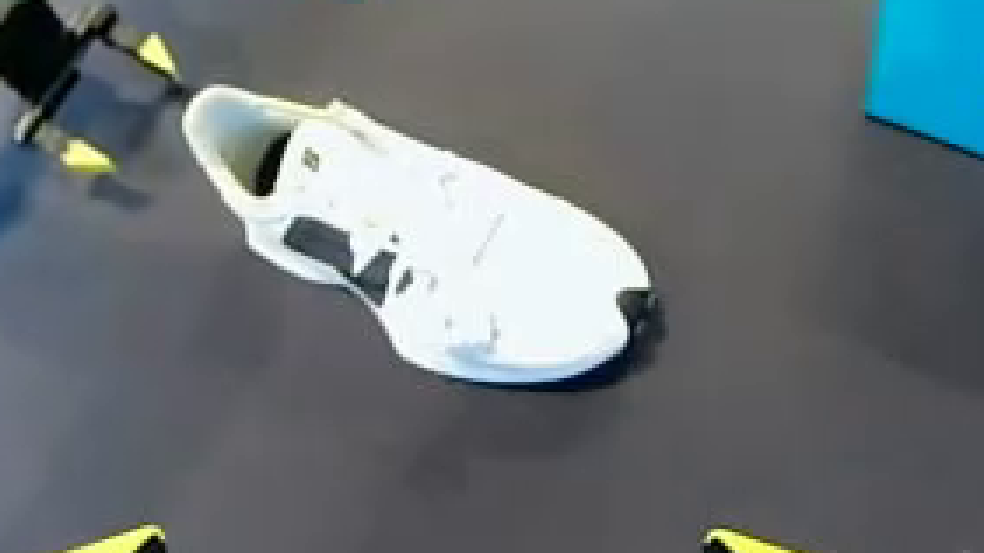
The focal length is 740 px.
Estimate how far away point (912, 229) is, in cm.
35.7
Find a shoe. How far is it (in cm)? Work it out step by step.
Position in the image: (425, 239)
Opposite edges: (372, 317), (445, 150)
Size in the image = √((445 − 372)² + (317 − 150)²) = 182 px
True size ≈ 10.2 cm
Depth = focal length × true size / size in the image = 740 × 10.2 / 182 = 41.5 cm
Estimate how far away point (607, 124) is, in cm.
45.9
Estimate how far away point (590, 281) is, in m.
0.35
